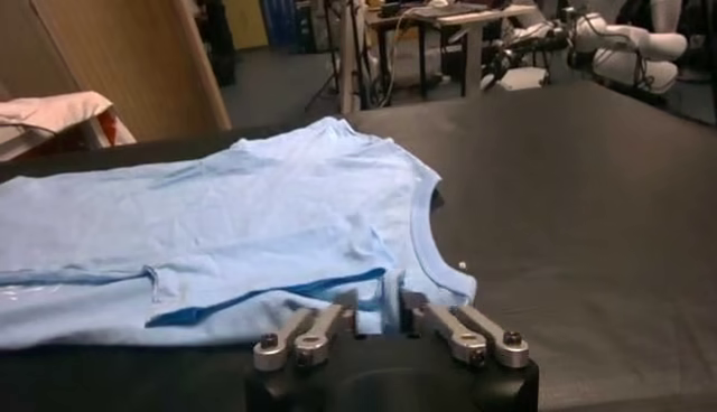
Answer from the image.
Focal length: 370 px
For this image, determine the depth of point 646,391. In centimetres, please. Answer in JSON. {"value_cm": 18.0}
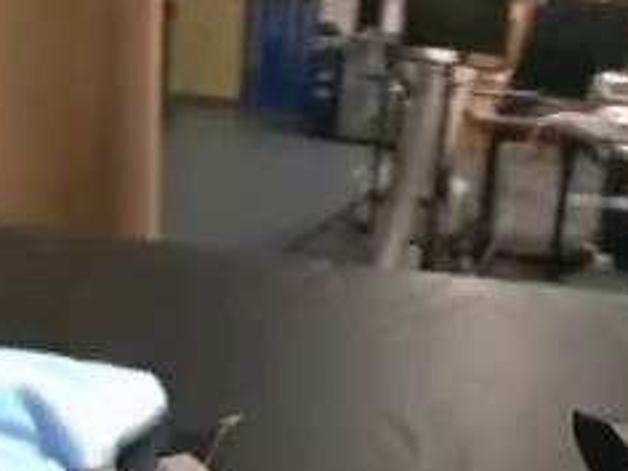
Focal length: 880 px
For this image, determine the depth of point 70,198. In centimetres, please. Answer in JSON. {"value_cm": 218.6}
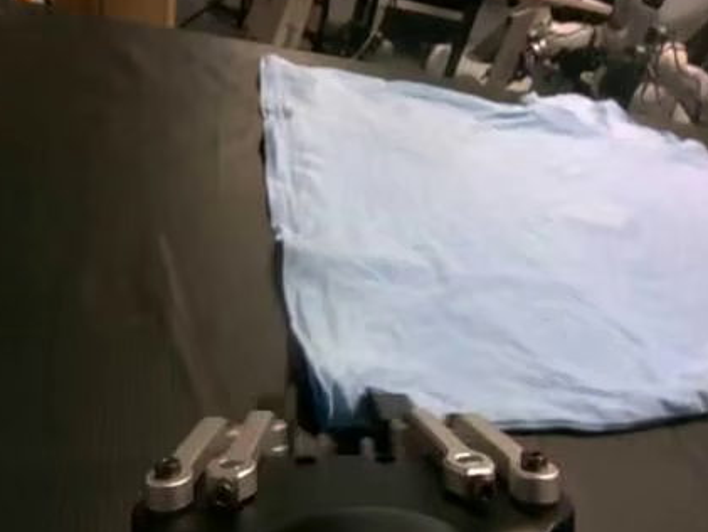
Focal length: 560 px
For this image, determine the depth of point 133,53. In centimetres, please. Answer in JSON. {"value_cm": 48.1}
